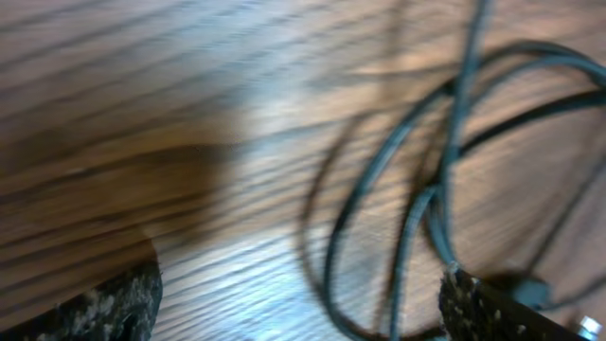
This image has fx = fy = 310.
From where this photo was taken, how far away is the point at (399, 53)? Tell me briefly.
Estimated at 11.2 cm.

If I'm looking through this camera, how far away is the point at (336, 225)? Tell me briefly.
Depth: 11.7 cm.

Which would the camera see as farther away: the point at (476, 83) or the point at (87, 94)? Tell me briefly.
Looks like the point at (476, 83).

